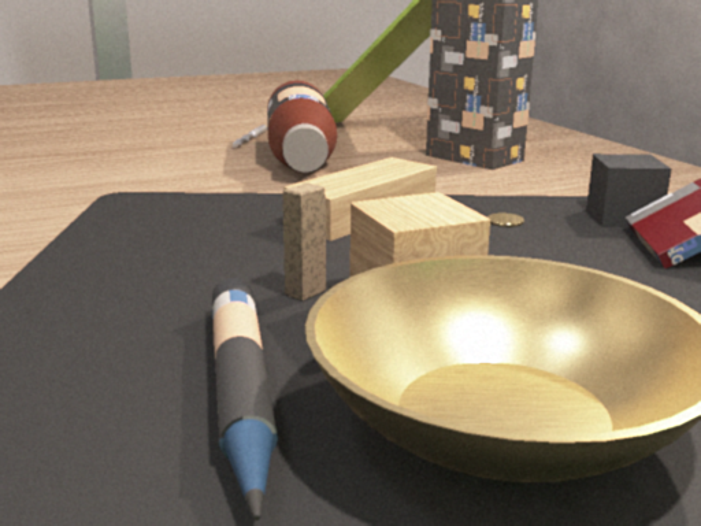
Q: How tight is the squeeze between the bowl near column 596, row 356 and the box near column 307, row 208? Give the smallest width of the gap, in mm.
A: 57
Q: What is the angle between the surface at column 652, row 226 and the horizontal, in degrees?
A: 32
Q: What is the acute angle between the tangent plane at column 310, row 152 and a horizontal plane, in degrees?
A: 90
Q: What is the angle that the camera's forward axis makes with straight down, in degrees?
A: 69
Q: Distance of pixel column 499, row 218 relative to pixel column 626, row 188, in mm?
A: 73
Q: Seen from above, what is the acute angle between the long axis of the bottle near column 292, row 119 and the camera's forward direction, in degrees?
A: 6
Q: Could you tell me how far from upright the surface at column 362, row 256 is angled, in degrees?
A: 0
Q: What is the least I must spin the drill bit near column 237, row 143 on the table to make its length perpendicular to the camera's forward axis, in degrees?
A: 77
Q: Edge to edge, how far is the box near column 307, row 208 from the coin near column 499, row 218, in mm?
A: 139
